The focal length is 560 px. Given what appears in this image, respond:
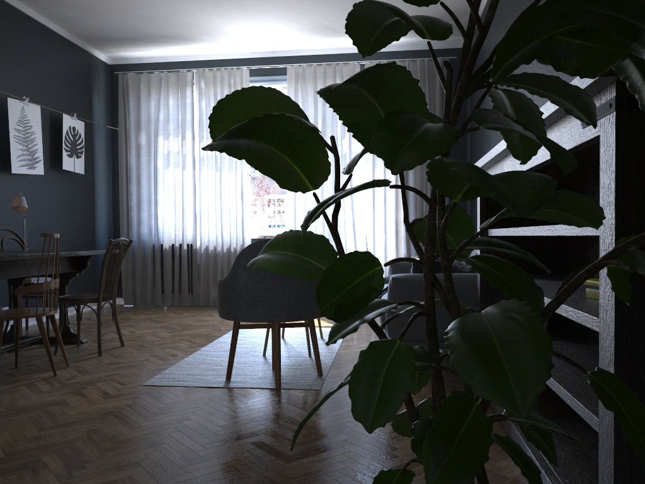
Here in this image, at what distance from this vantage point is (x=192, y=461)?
2036 mm

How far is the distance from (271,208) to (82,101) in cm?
244

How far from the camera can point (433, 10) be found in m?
5.42

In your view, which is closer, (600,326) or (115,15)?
(600,326)

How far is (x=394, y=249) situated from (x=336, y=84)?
18.5 ft

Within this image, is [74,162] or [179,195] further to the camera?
[179,195]

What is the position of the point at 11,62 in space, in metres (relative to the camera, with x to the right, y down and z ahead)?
(-2.83, -1.72, 5.09)

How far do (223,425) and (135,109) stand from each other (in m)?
5.19

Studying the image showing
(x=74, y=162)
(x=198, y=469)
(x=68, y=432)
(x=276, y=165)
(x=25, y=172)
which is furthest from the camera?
(x=74, y=162)

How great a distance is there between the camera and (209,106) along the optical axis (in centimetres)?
652

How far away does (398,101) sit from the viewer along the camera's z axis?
0.87 m

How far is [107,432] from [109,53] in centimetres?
549

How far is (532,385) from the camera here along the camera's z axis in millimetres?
590

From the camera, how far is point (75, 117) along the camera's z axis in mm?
5917

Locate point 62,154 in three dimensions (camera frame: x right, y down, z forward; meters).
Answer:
(-2.73, -1.02, 5.87)

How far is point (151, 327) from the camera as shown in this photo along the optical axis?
5.10 m

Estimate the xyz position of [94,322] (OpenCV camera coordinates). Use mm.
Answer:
(-2214, 694, 5431)

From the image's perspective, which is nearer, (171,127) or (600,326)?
(600,326)

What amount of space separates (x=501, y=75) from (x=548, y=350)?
452mm

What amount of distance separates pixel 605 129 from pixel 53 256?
3122 millimetres

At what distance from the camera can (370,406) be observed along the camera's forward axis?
0.77 meters

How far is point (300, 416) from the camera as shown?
2532mm

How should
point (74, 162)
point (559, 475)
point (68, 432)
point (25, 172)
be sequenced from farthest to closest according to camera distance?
point (74, 162)
point (25, 172)
point (68, 432)
point (559, 475)
